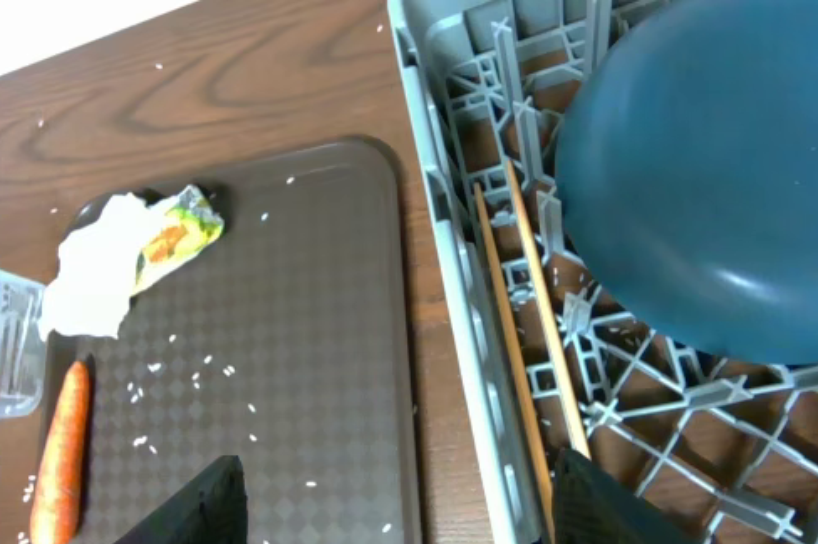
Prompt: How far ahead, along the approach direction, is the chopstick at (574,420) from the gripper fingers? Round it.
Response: around 18 centimeters

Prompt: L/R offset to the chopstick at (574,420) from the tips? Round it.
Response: right 10 centimeters

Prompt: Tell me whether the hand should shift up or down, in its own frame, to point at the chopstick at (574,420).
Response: down

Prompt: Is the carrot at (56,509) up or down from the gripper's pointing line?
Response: down

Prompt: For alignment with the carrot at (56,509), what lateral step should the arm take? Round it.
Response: left 25 centimeters

